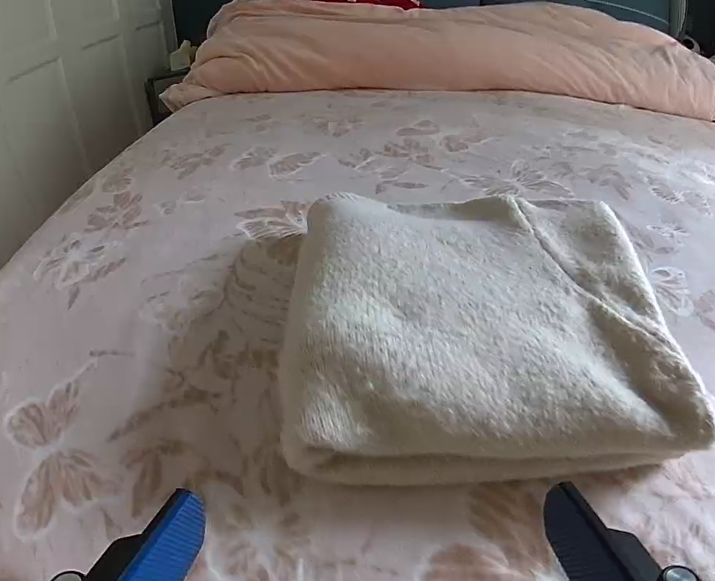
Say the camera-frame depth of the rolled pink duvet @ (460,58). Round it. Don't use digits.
thirty-nine inches
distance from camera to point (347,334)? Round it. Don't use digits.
nine inches
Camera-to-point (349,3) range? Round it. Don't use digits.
forty-seven inches
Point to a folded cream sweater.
(482,341)
